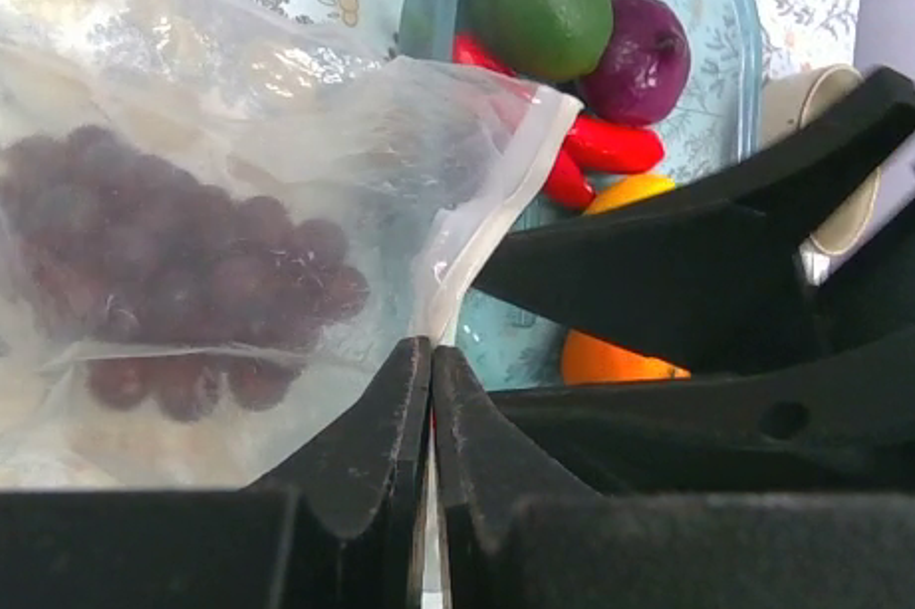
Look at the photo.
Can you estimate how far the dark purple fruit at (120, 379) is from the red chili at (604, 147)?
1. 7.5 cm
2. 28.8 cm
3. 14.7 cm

2

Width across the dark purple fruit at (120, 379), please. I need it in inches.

0.8 in

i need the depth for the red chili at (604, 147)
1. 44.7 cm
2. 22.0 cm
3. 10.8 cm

1

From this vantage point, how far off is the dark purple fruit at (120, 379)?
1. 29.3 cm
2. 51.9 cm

1

